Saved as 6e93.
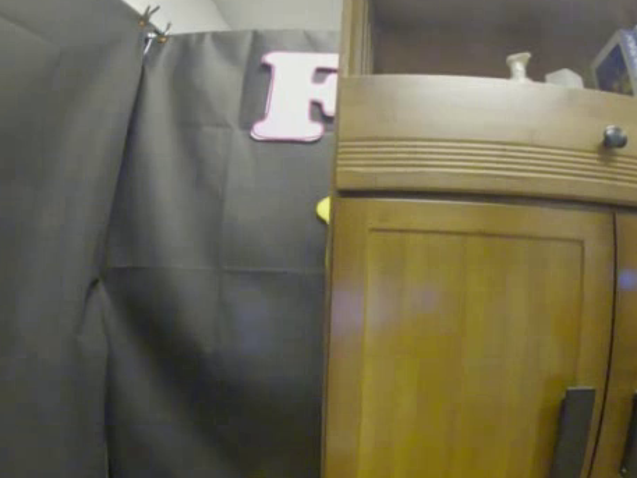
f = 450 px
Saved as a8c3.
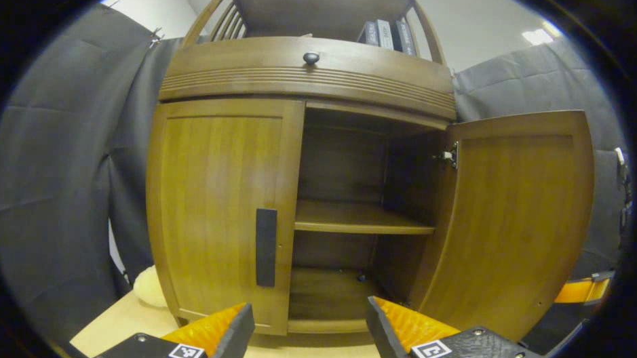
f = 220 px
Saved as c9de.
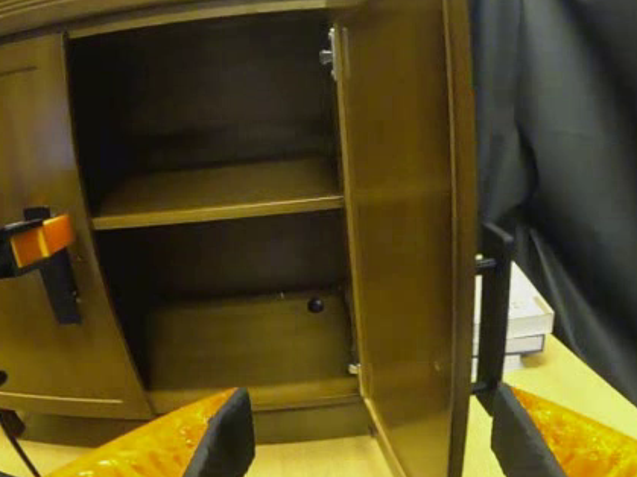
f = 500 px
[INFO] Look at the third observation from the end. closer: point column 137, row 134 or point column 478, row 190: point column 478, row 190
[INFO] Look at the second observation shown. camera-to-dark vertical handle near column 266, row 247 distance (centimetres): 18.7
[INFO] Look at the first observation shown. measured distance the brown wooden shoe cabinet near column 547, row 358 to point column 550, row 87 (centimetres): 25.3
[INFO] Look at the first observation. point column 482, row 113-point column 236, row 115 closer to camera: point column 482, row 113
